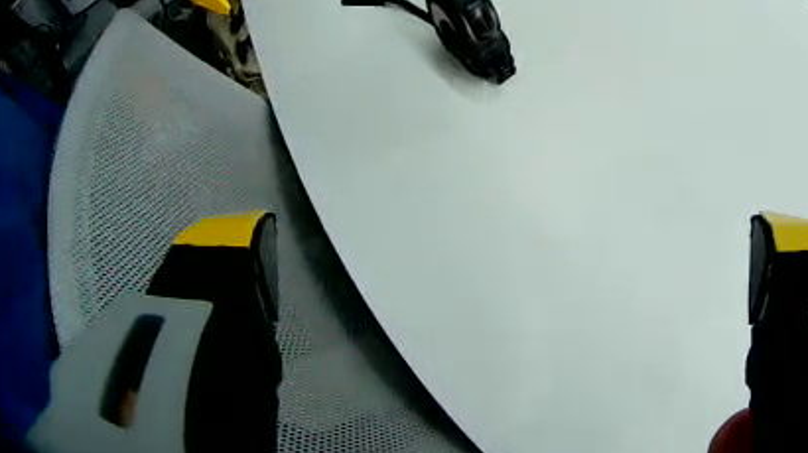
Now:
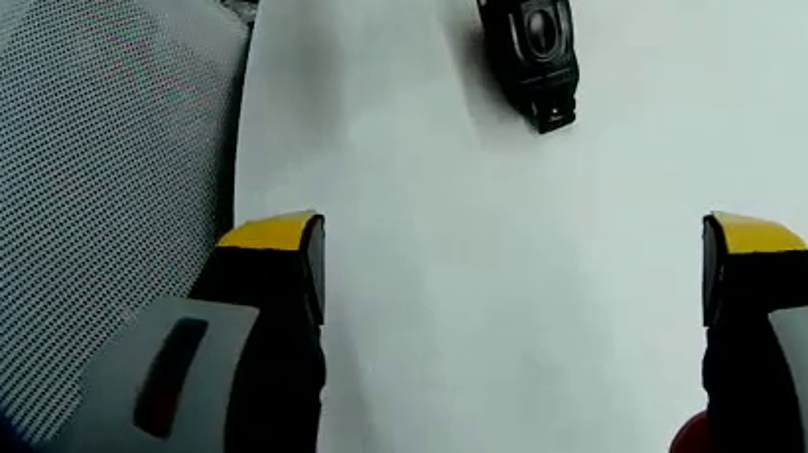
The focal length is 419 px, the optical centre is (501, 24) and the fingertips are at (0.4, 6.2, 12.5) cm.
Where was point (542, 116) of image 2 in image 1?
[498, 72]
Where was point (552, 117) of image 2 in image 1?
[503, 71]
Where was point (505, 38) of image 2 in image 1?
[462, 30]
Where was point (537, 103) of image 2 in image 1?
[491, 66]
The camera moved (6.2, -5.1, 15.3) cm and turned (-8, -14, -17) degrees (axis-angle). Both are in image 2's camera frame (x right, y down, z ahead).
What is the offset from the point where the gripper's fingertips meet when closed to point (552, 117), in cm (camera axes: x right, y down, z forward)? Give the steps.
Same point in image 1: (503, 71)
Lens distortion: small
Corrected for the turn = (503, 71) rotated by (8, 14, 17) degrees = (600, 27)
Disparity in y = 27 - 117 = -90 px
Pixels from centre = 27 - 24 = 3 px
Depth = (focal length * move down - pixels from centre * move ahead) / disparity = (419 * (-5.1) - 3 * 15.3) / (-90) = (-2136.9 - 45.9) / (-90) = -2182.8 / (-90) = 24.3 cm
Right of the camera ≈ 3.1 cm
Down from the camera ≈ 5.5 cm
From the fingertips = (right, down, depth) - fingertips = (3.1, 5.5, 24.3) - (0.4, 6.2, 12.5) = (2.7, -0.7, 11.8) cm
Between the fingers? no
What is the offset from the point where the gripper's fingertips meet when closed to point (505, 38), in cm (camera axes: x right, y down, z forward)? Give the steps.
Same point in image 1: (462, 30)
Lens distortion: small
Corrected for the turn = (462, 30) rotated by (8, 14, 17) degrees = (572, -25)
Disparity in x = 572 - 505 = 67 px
Pixels from centre = 572 - 501 = 71 px
Depth = (focal length * move right - pixels from centre * move ahead) / disparity = (419 * 6.2 - 71 * 15.3) / 67 = (2597.8 - 1086.3) / 67 = 1511.5 / 67 = 22.6 cm
Right of the camera = (x - centre x) * depth / focal length = (505 - 501) * 22.6 / 419 = 0.2 cm
Down from the camera = (y - centre y) * depth / focal length = (38 - 24) * 22.6 / 419 = 0.8 cm
From the fingertips = (right, down, depth) - fingertips = (0.2, 0.8, 22.6) - (0.4, 6.2, 12.5) = (-0.2, -5.4, 10.1) cm
Between the fingers? no
